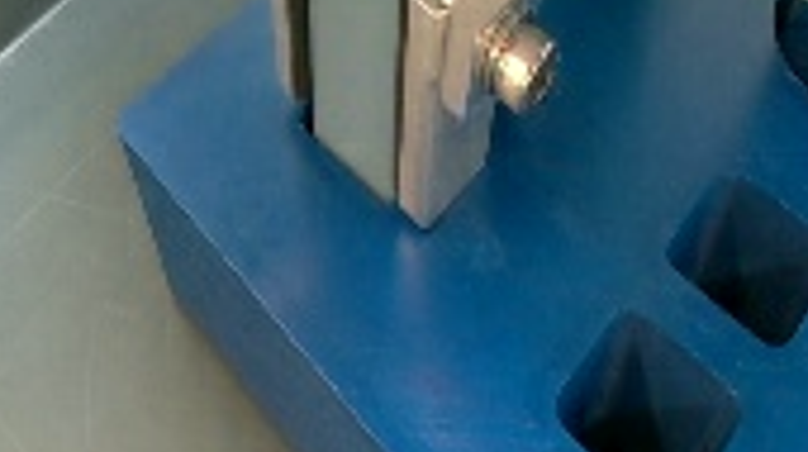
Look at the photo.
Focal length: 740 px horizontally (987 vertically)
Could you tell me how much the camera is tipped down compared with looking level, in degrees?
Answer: ~51 deg
